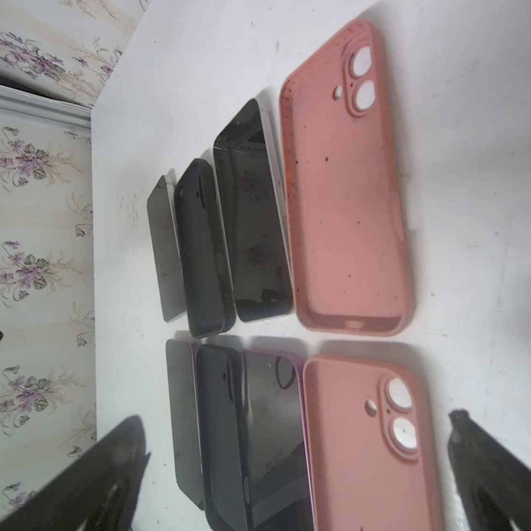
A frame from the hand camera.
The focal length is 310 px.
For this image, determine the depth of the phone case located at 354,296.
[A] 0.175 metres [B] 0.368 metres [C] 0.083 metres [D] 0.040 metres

[A] 0.175 metres

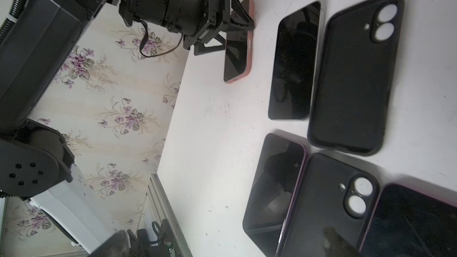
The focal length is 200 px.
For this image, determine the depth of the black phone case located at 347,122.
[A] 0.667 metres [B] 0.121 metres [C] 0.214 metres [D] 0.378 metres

[C] 0.214 metres

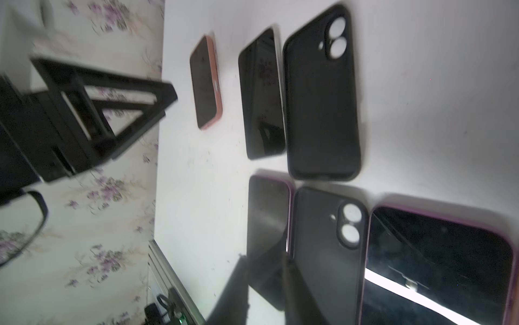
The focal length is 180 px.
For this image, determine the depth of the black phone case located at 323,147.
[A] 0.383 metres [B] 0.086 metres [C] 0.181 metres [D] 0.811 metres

[C] 0.181 metres

